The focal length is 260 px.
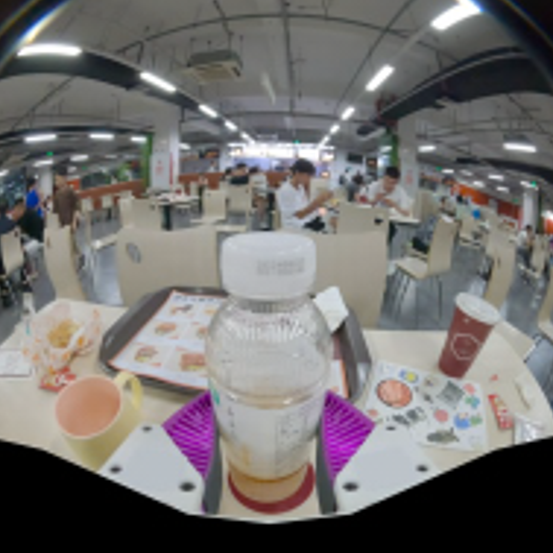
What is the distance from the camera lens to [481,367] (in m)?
0.34

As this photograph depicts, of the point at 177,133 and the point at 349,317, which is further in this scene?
the point at 177,133

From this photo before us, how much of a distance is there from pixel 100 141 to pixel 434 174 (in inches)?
412.58

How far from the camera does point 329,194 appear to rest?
2404 millimetres

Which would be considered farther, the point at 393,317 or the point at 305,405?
the point at 393,317

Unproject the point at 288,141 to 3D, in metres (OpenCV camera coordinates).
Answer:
(0.385, -4.200, 7.184)

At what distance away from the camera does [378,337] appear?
44.4 cm

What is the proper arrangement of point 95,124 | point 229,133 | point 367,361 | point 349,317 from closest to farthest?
point 367,361 < point 349,317 < point 95,124 < point 229,133

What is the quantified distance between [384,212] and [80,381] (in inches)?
70.38

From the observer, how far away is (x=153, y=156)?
6172 millimetres

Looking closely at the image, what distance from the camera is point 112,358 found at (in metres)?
0.34

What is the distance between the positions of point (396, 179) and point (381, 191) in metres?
0.22

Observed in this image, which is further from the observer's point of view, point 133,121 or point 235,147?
point 235,147

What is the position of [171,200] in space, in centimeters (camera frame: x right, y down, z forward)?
(-115.7, -85.9, 258.4)

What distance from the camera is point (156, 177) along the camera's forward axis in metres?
6.40

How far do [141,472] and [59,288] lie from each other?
1.46m

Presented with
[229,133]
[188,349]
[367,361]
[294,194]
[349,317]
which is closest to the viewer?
[367,361]

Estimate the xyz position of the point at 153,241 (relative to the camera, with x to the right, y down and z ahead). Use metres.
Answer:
(-0.372, -0.111, 0.711)

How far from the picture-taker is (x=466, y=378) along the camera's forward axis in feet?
1.05

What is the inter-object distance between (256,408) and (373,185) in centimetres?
295.7

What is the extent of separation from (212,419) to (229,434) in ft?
0.04

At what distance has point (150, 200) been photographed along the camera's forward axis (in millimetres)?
1940

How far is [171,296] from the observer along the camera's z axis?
55.0cm
